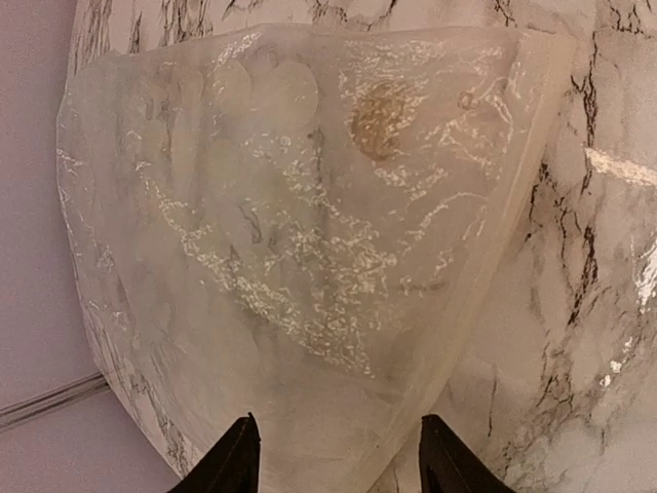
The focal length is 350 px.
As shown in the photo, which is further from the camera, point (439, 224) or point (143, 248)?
point (143, 248)

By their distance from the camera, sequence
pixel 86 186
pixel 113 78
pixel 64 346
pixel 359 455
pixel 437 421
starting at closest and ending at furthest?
pixel 437 421, pixel 359 455, pixel 113 78, pixel 86 186, pixel 64 346

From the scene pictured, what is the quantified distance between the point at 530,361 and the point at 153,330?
29.4cm

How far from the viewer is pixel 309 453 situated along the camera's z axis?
180 mm

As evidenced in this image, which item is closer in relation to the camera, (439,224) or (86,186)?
(439,224)

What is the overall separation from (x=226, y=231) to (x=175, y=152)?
70 millimetres

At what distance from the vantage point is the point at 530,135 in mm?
85

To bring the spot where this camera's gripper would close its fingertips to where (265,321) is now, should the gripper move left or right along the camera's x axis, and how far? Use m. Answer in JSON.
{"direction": "left", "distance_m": 0.037}

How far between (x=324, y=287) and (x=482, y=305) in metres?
0.065

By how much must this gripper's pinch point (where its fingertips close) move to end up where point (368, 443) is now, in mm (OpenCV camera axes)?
(15, 38, 56)

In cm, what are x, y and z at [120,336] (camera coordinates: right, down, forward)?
(-26.4, 10.2, 36.4)

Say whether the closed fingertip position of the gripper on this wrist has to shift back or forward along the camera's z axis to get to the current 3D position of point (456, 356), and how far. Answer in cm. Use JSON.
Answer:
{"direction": "forward", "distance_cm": 2.1}

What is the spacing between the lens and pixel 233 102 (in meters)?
0.155

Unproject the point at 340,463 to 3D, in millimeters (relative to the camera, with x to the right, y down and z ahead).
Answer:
(3, 114, 165)

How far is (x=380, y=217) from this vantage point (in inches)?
4.76

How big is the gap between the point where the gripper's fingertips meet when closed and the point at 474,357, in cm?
5.3

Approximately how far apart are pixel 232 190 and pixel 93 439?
24.95 inches

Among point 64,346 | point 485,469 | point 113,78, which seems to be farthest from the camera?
point 64,346

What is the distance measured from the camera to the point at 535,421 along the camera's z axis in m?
0.099

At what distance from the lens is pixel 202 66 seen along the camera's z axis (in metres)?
0.165

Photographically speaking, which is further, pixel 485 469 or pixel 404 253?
pixel 404 253

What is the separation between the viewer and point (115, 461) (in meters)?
0.449

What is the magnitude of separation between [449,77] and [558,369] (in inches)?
3.92

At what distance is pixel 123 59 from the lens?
0.230 metres

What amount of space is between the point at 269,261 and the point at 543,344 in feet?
0.395

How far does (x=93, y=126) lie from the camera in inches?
11.64

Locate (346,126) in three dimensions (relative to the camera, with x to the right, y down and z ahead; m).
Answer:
(0.004, -0.046, 0.121)
